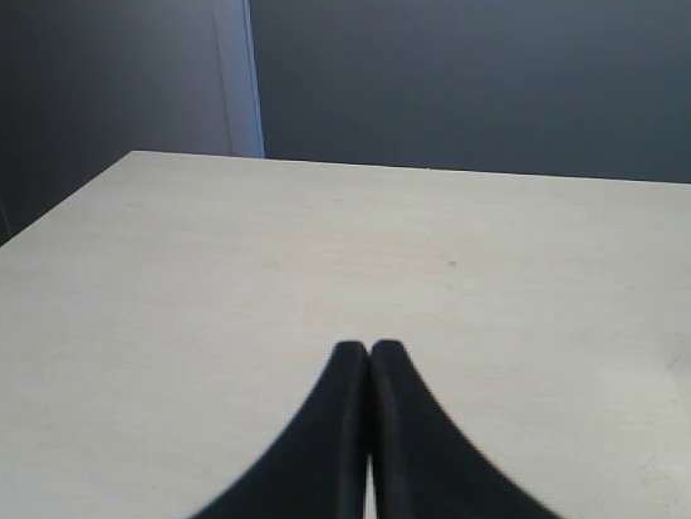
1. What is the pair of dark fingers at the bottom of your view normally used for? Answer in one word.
Gripping
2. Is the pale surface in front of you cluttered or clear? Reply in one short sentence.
The pale surface is clear, with nothing resting on it.
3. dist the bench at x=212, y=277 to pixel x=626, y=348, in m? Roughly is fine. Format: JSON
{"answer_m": 0.33}
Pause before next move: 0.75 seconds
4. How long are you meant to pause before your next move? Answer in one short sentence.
The pause before the next move is 0.75 seconds.
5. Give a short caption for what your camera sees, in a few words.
Gripper over an empty pale tabletop
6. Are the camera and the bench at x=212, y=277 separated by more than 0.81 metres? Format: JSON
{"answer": false}
